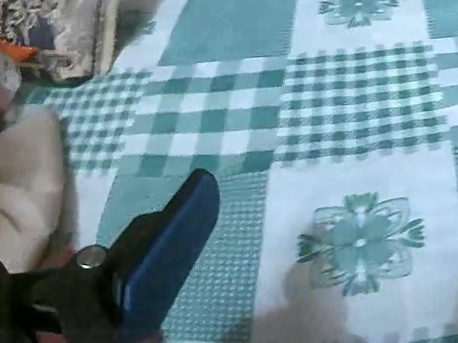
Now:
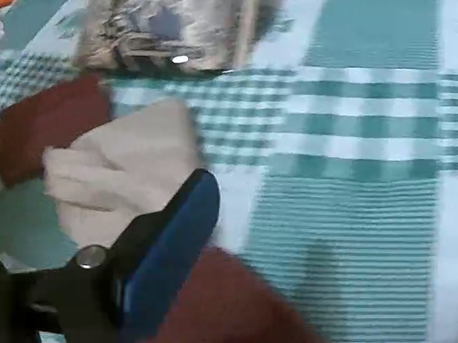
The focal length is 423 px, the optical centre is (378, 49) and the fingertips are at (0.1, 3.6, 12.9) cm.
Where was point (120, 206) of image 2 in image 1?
[0, 217]
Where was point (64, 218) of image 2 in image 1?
out of view
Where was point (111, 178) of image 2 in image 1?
out of view
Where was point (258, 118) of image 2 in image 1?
[113, 122]
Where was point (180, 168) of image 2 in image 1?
[47, 177]
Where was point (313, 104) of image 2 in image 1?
[161, 103]
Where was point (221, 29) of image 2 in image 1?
[86, 36]
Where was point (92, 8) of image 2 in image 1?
out of view
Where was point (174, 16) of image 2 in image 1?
[48, 26]
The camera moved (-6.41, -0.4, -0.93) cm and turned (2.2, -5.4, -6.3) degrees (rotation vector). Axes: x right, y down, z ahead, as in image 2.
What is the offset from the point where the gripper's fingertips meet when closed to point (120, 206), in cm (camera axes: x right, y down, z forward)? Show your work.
Same point in image 1: (0, 217)
Lens distortion: too large to triangulate
Depth ≈ 14.9 cm
Right of the camera ≈ -11.2 cm
Down from the camera ≈ 6.8 cm
Offset = (right, down, depth) - fingertips = (-11.2, 6.8, 14.9) - (0.1, 3.6, 12.9) = (-11.3, 3.2, 2.0) cm
Is that point where the fingertips would close? no
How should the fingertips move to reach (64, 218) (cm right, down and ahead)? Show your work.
Same point in image 1: out of view, so can't triangulate
Depth ≈ 14.7 cm
Right of the camera ≈ -14.9 cm
Down from the camera ≈ 8.0 cm
Offset = (right, down, depth) - fingertips = (-14.9, 8.0, 14.7) - (0.1, 3.6, 12.9) = (-15.0, 4.4, 1.8) cm
Is that point where the fingertips would close? no
